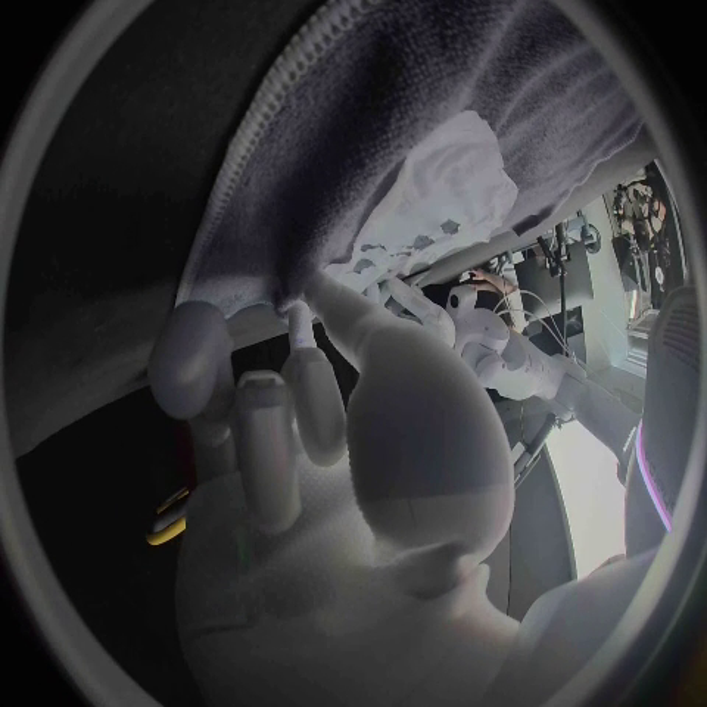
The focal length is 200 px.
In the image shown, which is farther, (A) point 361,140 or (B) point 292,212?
(B) point 292,212

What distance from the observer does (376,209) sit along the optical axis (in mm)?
98

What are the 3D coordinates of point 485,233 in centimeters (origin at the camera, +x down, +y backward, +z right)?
(-12.2, -20.2, 17.6)

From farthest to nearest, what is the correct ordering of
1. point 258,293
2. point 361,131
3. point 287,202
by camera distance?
point 258,293 > point 287,202 > point 361,131

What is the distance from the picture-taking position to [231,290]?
0.11 m

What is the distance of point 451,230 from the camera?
16.6 centimetres

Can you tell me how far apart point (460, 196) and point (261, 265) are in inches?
5.21

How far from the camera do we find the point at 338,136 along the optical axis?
0.05 meters

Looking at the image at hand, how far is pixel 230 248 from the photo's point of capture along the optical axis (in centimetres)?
7.8

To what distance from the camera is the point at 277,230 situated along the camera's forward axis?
0.08 m

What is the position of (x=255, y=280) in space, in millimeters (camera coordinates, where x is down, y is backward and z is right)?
(-38, -119, -60)

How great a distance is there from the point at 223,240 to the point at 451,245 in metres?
0.24

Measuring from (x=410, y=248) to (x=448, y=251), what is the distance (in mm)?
106

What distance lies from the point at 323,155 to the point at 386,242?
0.11m

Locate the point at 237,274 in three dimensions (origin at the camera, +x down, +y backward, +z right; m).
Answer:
(-0.036, -0.102, -0.063)

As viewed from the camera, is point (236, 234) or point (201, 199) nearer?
point (201, 199)

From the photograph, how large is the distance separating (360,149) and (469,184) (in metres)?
0.09

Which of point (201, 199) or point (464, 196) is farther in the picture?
point (464, 196)

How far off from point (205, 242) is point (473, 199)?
6.56 inches

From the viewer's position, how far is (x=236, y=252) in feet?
0.27

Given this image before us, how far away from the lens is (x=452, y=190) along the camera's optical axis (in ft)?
0.32

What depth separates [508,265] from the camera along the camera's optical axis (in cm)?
96.9

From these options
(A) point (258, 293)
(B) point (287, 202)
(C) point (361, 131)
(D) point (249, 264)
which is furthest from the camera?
(A) point (258, 293)
